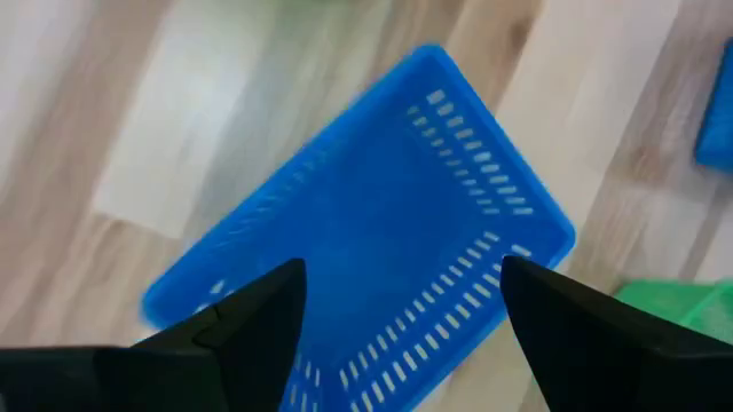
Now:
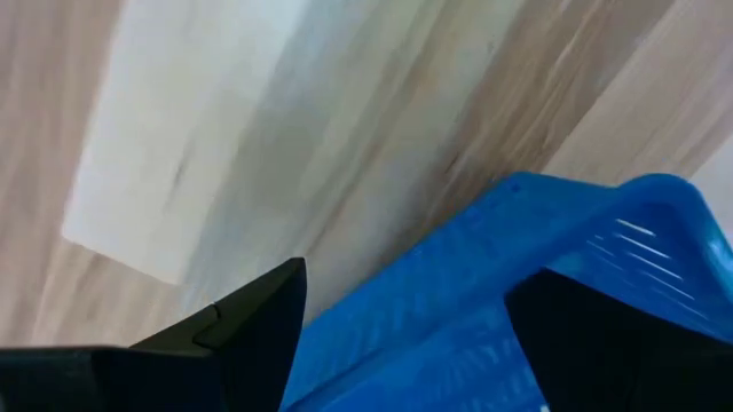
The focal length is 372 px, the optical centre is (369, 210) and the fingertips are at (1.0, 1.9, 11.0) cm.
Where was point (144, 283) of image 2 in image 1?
[152, 241]
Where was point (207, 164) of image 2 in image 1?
[204, 143]
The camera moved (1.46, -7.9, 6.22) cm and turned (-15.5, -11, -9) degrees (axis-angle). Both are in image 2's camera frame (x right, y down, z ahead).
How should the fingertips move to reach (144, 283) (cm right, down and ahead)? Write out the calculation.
Match in image 1: (152, 241)
Lens distortion: small
With the camera's turn undone = (152, 241) rotated by (15.5, 11, 9) degrees = (241, 114)
Shift in y = 114 - 283 = -169 px
Pixels from centre = 114 - 210 = -96 px
Depth = (focal length * move down - pixels from centre * move ahead) / shift = (372 * (-7.9) - (-96) * 6.22) / (-169) = (-2938.8 - (-597.12)) / (-169) = -2341.68 / (-169) = 13.9 cm
Right of the camera = (x - centre x) * depth / focal length = (144 - 369) * 13.9 / 372 = -8.4 cm
Down from the camera = (y - centre y) * depth / focal length = (283 - 210) * 13.9 / 372 = 2.7 cm
From the fingertips = (right, down, depth) - fingertips = (-8.4, 2.7, 13.9) - (1.0, 1.9, 11.0) = (-9.4, 0.8, 2.9) cm
If I closed now, would that point be between the fingertips? no
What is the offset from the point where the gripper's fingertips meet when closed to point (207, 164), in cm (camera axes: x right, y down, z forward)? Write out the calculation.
Match in image 1: (204, 143)
Lens distortion: small
With the camera's turn undone = (204, 143) rotated by (15.5, 11, 9) degrees = (293, 18)
Shift in y = 18 - 164 = -146 px
Pixels from centre = 18 - 210 = -192 px
Depth = (focal length * move down - pixels from centre * move ahead) / shift = (372 * (-7.9) - (-192) * 6.22) / (-146) = (-2938.8 - (-1194.24)) / (-146) = -1744.56 / (-146) = 11.9 cm
Right of the camera = (x - centre x) * depth / focal length = (207 - 369) * 11.9 / 372 = -5.2 cm
Down from the camera = (y - centre y) * depth / focal length = (164 - 210) * 11.9 / 372 = -1.5 cm
From the fingertips = (right, down, depth) - fingertips = (-5.2, -1.5, 11.9) - (1.0, 1.9, 11.0) = (-6.2, -3.4, 0.9) cm
If I closed now, would that point be between the fingertips? no
